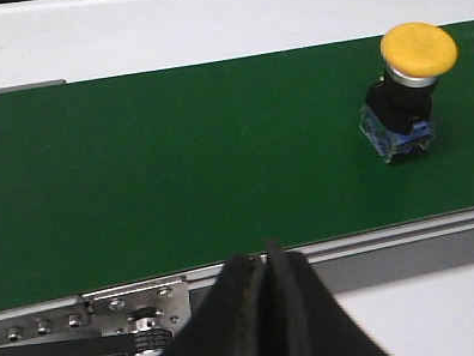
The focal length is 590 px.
To reach the green conveyor belt @ x=84, y=186, the yellow button @ x=419, y=50 would have to move horizontally in the image, toward the left.
Looking at the image, the yellow button @ x=419, y=50 is positioned relative to the green conveyor belt @ x=84, y=186 in this vertical direction: up.
